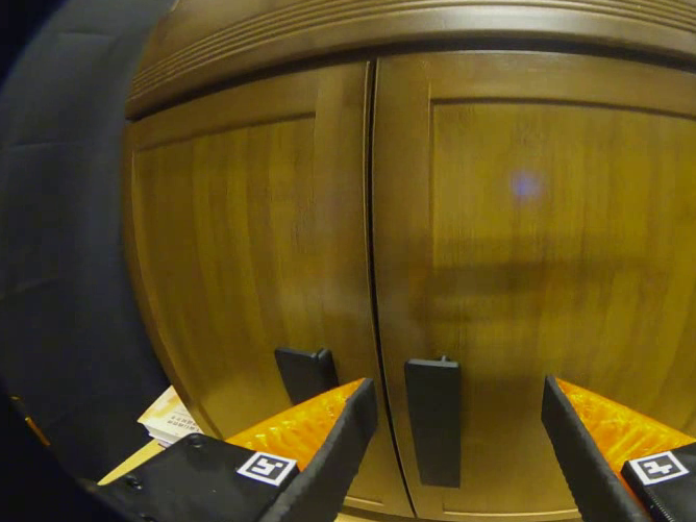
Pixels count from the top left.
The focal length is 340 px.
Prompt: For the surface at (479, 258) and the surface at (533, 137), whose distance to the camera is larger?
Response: the surface at (479, 258)

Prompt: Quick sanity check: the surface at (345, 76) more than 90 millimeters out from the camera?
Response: yep

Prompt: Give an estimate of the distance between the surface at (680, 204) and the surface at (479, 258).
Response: about 119 millimeters

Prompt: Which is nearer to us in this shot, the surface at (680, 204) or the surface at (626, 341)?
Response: the surface at (680, 204)

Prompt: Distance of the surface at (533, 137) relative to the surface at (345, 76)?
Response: about 107 millimeters

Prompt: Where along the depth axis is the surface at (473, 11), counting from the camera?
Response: about 115 millimeters

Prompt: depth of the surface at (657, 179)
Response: about 108 millimeters

